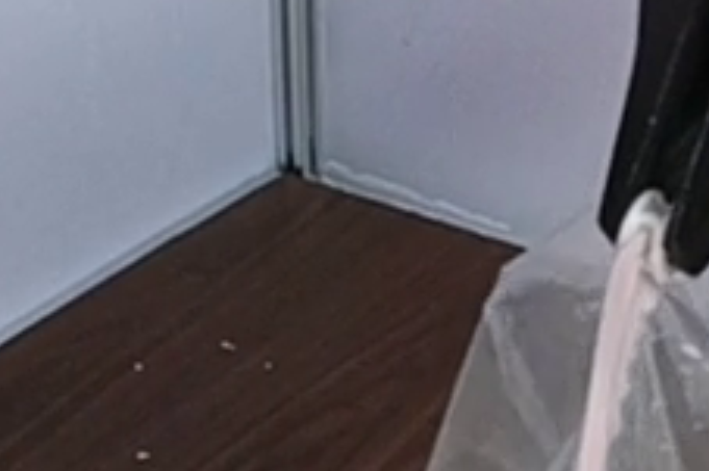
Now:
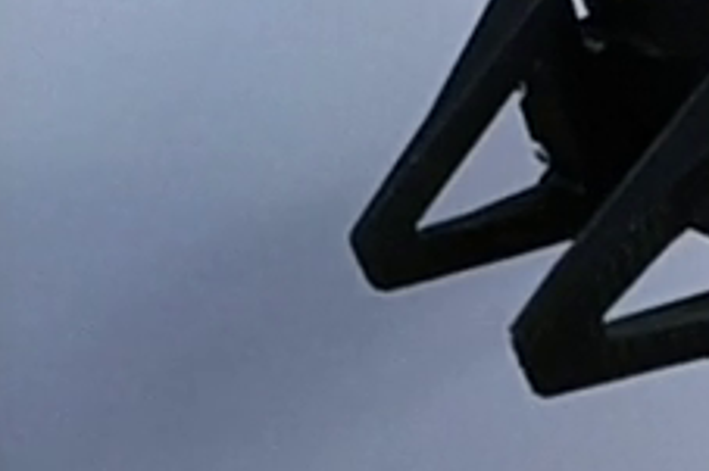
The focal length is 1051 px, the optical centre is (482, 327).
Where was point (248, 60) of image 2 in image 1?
out of view
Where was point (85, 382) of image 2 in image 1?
out of view
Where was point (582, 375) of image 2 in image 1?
moved
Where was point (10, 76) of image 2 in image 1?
out of view
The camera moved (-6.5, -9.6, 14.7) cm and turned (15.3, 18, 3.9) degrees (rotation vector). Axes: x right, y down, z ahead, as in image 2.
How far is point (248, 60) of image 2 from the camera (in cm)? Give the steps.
Match in image 1: out of view, so can't triangulate
Depth ≈ 55.5 cm
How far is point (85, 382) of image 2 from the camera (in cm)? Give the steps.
Match in image 1: out of view, so can't triangulate
Depth ≈ 62.3 cm
